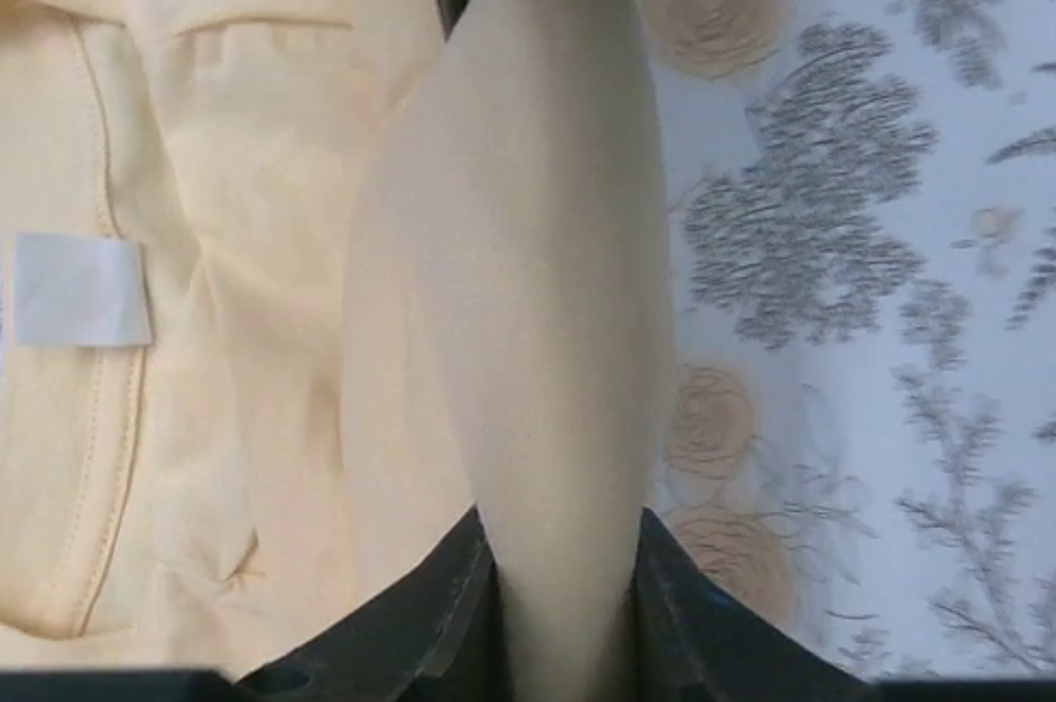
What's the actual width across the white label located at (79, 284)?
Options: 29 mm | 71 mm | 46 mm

29 mm

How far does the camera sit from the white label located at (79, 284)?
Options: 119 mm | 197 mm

197 mm

